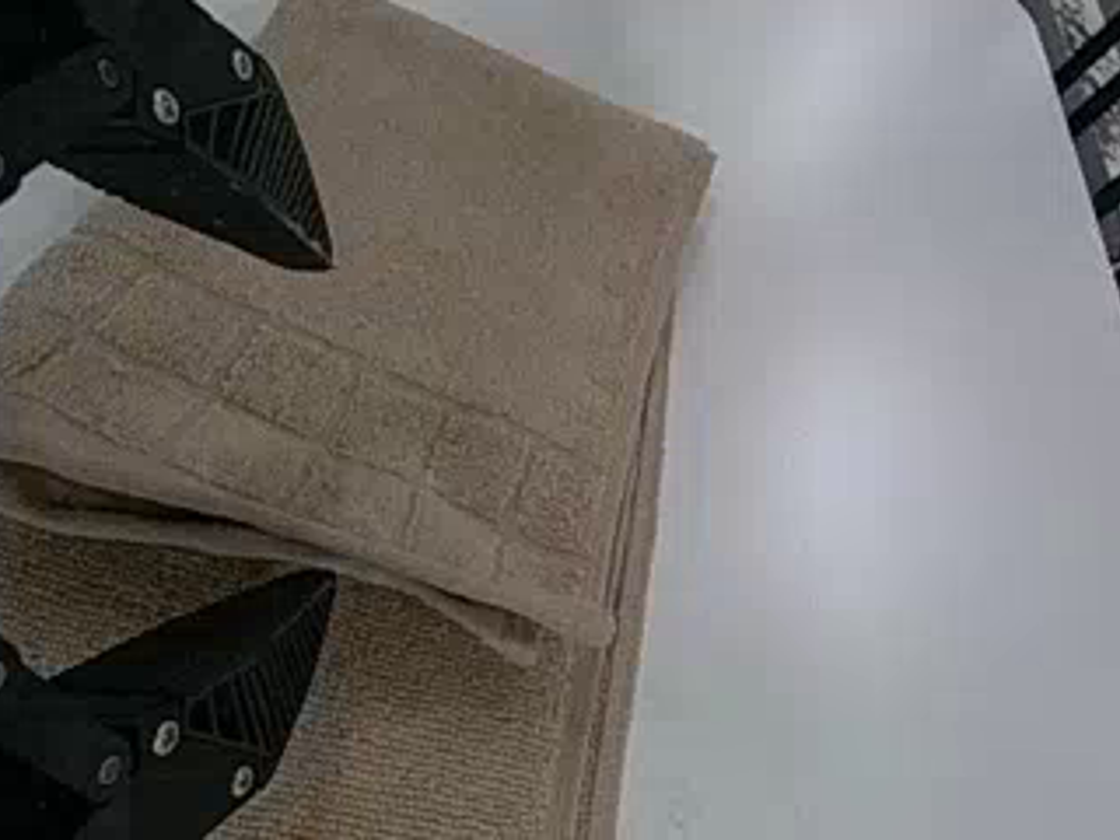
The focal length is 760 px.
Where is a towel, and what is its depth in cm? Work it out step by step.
Pixel: (365, 418)
Endpoints: (80, 229), (646, 386)
Span in pixels = sqrt((646 - 80)^2 + (386 - 229)^2) = 587 px
Real span ≈ 18.5 cm
Depth = focal length * real span / span in pixels = 760 * 18.5 / 587 = 24.0 cm
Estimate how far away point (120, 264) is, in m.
0.23
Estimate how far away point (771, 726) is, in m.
0.25
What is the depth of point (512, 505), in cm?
23.4
